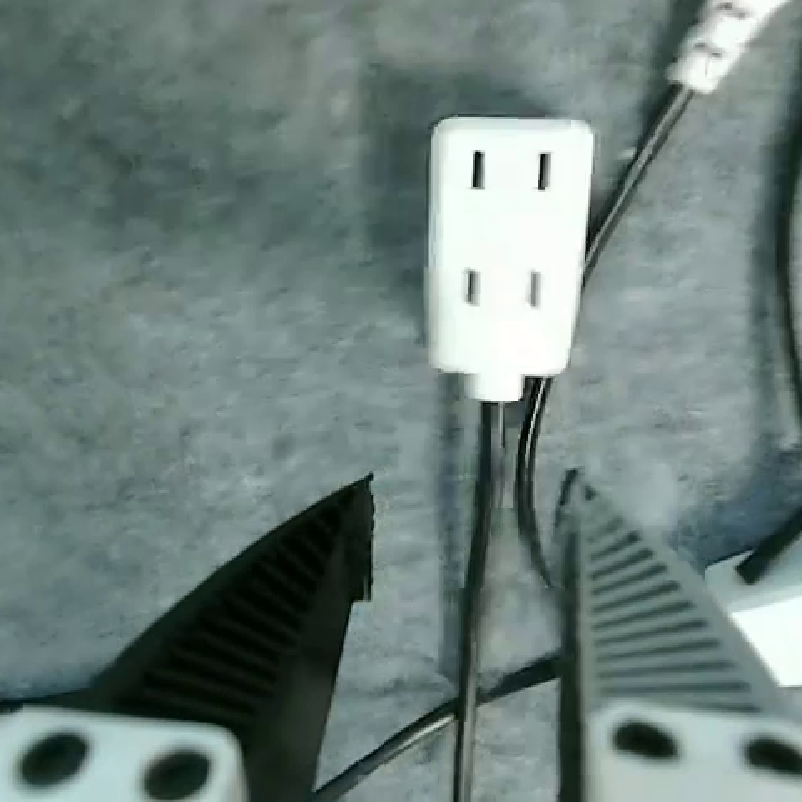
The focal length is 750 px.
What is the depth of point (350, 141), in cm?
16.5
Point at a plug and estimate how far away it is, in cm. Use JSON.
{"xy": [508, 176], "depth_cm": 14.2}
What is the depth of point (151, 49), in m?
0.163
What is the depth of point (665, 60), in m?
0.156
